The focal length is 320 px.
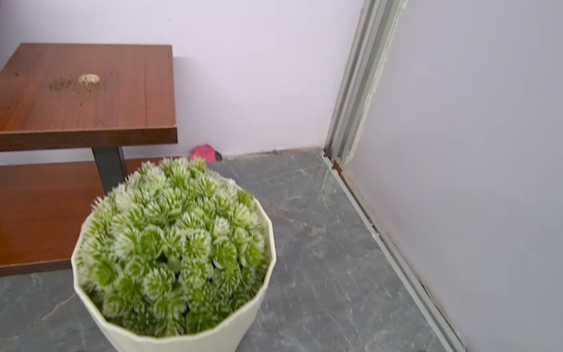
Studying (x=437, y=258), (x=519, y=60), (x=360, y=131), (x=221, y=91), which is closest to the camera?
(x=519, y=60)

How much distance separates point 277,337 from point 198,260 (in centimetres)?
15.8

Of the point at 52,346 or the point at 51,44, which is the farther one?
the point at 51,44

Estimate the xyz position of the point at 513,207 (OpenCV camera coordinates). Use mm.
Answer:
(215, 29, 333)

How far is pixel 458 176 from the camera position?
1.293 feet

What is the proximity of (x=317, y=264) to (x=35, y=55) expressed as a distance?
0.370 m

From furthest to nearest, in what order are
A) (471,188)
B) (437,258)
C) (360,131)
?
(360,131)
(437,258)
(471,188)

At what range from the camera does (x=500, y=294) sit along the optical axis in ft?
1.129

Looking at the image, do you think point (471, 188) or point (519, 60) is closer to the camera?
point (519, 60)

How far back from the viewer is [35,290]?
0.951 feet

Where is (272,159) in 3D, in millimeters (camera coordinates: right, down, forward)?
(-17, -23, 515)

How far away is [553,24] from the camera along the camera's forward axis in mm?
302

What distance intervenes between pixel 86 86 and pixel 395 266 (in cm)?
37.7

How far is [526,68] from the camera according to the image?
1.056 ft

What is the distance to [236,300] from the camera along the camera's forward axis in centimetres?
20.3

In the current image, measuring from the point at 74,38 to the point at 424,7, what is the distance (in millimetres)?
423

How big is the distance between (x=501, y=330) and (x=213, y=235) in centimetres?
31.3

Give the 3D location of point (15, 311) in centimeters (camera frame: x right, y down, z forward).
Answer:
(-25.1, 11.9, 27.3)

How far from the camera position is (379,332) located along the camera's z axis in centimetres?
33.6

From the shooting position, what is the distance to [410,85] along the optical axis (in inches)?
17.95

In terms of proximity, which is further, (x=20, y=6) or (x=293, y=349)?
(x=20, y=6)

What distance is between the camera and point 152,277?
0.181 meters

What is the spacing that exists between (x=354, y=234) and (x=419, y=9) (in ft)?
0.894
